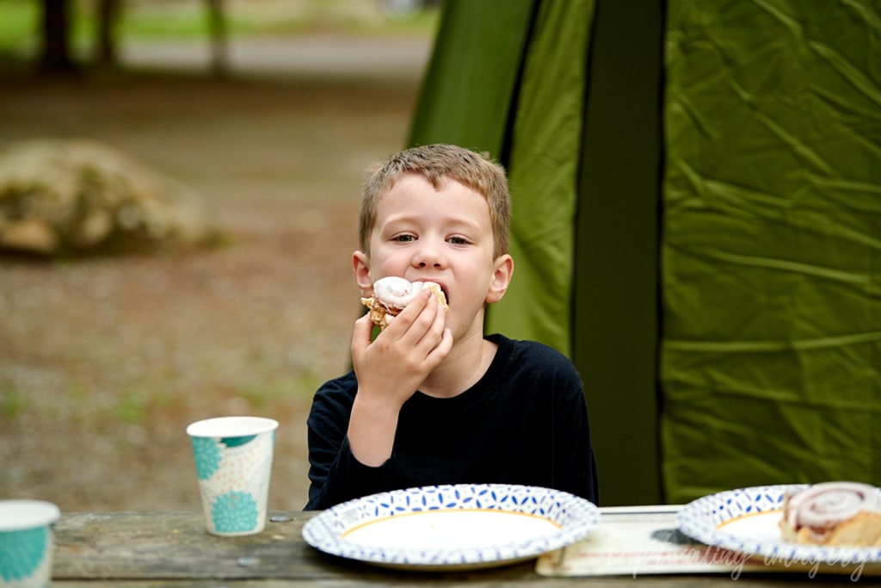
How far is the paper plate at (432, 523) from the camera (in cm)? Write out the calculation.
Opposite edges: (302, 526), (596, 526)
Actual size ~ 23.5 cm
Size in pixels = 596 - 302 = 294 px
Focal length ~ 2450 px
Distance from the camera = focal length * actual size / size in pixels = 2450 * 23.5 / 294 = 195.8 cm
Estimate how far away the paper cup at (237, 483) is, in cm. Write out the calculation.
Opposite edges: (232, 416), (232, 536)
Actual size ~ 9.6 cm
Size in pixels = 536 - 416 = 120 px
Distance from the camera = focal length * actual size / size in pixels = 2450 * 9.6 / 120 = 196.0 cm
